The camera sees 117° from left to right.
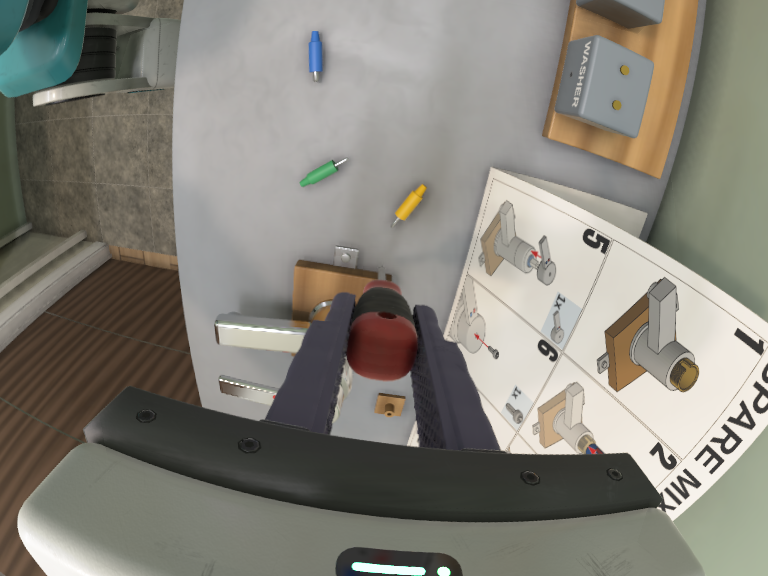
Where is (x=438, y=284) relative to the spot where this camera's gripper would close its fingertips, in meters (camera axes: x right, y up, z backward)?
(0.059, 0.021, -0.185)

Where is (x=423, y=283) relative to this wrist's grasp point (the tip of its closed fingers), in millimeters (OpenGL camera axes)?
(43, 22, -185)

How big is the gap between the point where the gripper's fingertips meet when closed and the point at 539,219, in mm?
166

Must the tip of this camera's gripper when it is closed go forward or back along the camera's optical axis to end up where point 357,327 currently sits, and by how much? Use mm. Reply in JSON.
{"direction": "back", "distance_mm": 46}

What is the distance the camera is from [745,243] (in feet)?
0.692

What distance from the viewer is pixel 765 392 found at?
0.131 meters

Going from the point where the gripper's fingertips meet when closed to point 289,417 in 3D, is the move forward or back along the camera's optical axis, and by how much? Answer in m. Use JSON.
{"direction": "back", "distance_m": 0.115}

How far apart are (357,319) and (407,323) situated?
0.074 ft

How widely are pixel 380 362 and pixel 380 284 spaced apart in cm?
8.7

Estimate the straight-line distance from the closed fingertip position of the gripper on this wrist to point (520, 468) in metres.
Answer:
0.141

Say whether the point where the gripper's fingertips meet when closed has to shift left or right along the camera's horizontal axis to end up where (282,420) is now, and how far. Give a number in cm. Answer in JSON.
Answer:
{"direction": "left", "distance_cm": 2.5}

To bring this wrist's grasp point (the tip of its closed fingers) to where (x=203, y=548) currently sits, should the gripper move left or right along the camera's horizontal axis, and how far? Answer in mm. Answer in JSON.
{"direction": "left", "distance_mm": 25}

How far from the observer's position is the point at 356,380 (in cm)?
46.5

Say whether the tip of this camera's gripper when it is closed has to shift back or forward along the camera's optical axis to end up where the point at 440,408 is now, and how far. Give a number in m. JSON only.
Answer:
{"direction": "back", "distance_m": 0.097}

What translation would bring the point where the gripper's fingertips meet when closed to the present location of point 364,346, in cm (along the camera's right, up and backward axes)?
(-0.7, -0.8, 4.9)

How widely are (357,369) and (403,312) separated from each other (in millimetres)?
36

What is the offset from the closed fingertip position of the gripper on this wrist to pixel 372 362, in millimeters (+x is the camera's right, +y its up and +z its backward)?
(-4, -15, 48)

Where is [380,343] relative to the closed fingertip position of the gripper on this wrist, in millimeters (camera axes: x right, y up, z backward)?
(0, -6, 50)

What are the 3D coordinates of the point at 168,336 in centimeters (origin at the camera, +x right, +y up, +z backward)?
(-67.1, -15.1, -103.0)

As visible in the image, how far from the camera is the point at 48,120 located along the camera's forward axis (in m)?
1.040
